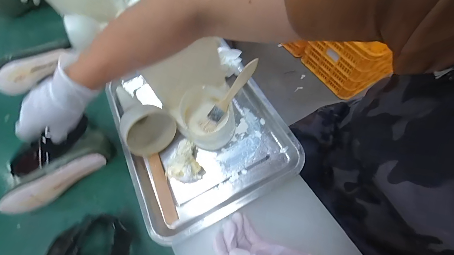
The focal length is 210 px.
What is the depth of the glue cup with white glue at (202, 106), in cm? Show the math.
Opposite edges: (208, 86), (208, 150)
Real size parallel to the image plane ~ 12.1 cm
Apparent size = 150 - 86 = 64 px
Depth = focal length * real size / apparent size = 210 * 12.1 / 64 = 39.7 cm
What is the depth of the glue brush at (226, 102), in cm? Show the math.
Opposite edges: (258, 59), (201, 129)
Real size parallel to the image plane ~ 15.4 cm
Apparent size = sqrt((258 - 201)**2 + (129 - 59)**2) = 90 px
Depth = focal length * real size / apparent size = 210 * 15.4 / 90 = 35.9 cm
